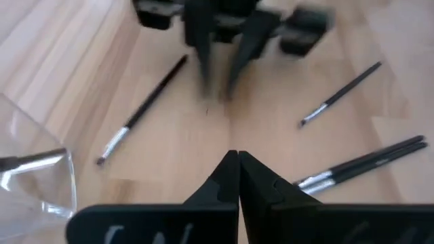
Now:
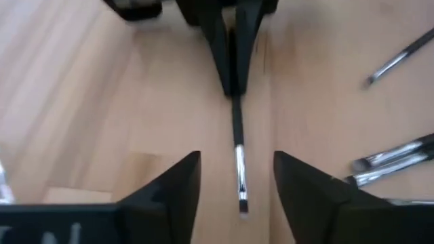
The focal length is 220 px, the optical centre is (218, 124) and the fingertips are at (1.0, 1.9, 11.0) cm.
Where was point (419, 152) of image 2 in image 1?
[331, 178]
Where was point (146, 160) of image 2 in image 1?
[126, 186]
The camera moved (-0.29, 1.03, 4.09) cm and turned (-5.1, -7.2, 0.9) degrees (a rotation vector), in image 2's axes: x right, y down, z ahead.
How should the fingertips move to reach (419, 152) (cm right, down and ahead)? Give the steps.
Same point in image 1: (331, 178)
Lens distortion: small
Without the rotation = (331, 178) rotated by (5.1, 7.2, -0.9) degrees = (367, 159)
Disparity in x = 367 - 419 = -52 px
Pixels from centre = 367 - 218 = 149 px
Depth = (focal length * move right - pixels from centre * move ahead) / disparity = (220 * (-0.29) - 149 * 4.09) / (-52) = (-63.8 - 609.41) / (-52) = -673.21 / (-52) = 12.9 cm
Right of the camera = (x - centre x) * depth / focal length = (419 - 218) * 12.9 / 220 = 11.8 cm
Down from the camera = (y - centre y) * depth / focal length = (152 - 124) * 12.9 / 220 = 1.6 cm
Offset = (right, down, depth) - fingertips = (11.8, 1.6, 12.9) - (1.0, 1.9, 11.0) = (10.8, -0.3, 1.9) cm
If I closed now, would that point be between the fingertips? no
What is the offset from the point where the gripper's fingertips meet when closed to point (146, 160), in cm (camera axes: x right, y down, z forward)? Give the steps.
Same point in image 1: (126, 186)
Lens distortion: small
Without the rotation = (126, 186) rotated by (5.1, 7.2, -0.9) degrees = (159, 164)
Disparity in x = 159 - 146 = 13 px
Pixels from centre = 159 - 218 = -59 px
Depth = (focal length * move right - pixels from centre * move ahead) / disparity = (220 * (-0.29) - (-59) * 4.09) / 13 = (-63.8 - (-241.31)) / 13 = 177.51 / 13 = 13.7 cm
Right of the camera = (x - centre x) * depth / focal length = (146 - 218) * 13.7 / 220 = -4.5 cm
Down from the camera = (y - centre y) * depth / focal length = (160 - 124) * 13.7 / 220 = 2.2 cm
Offset = (right, down, depth) - fingertips = (-4.5, 2.2, 13.7) - (1.0, 1.9, 11.0) = (-5.5, 0.3, 2.7) cm
If I closed now, would that point be between the fingertips? no
